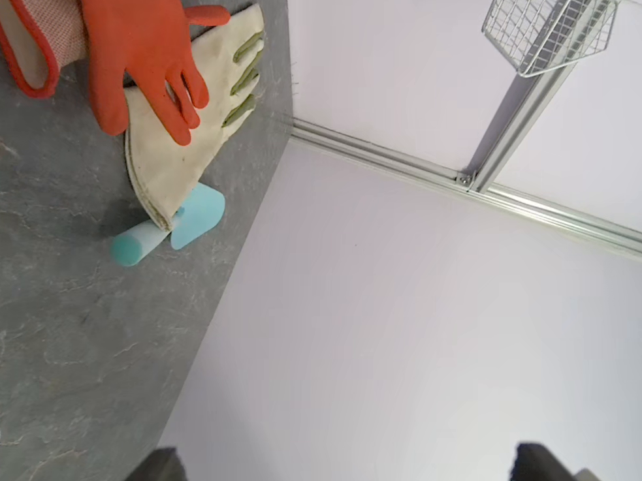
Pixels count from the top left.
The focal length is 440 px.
Q1. What distance separates pixel x=290, y=82 from the camera? Round it.
A1. around 81 centimetres

Q2. What distance separates pixel x=435, y=221 from the camera? Round it.
A2. around 87 centimetres

Q3. What distance separates pixel x=560, y=224 from the camera? Round it.
A3. around 86 centimetres

